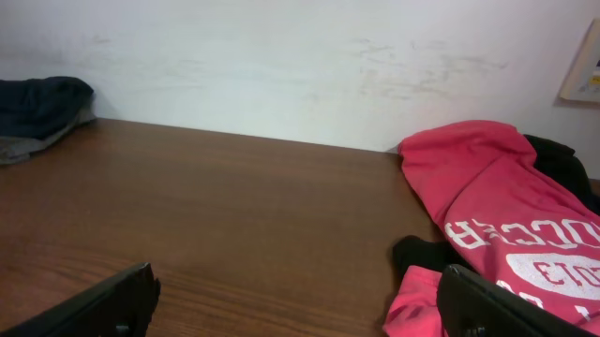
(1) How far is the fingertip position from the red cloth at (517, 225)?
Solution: 392 millimetres
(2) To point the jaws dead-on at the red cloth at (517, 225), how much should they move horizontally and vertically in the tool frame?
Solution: right 272 millimetres, then down 149 millimetres
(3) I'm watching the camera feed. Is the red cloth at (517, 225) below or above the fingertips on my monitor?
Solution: above
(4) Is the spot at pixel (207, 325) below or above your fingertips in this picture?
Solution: below
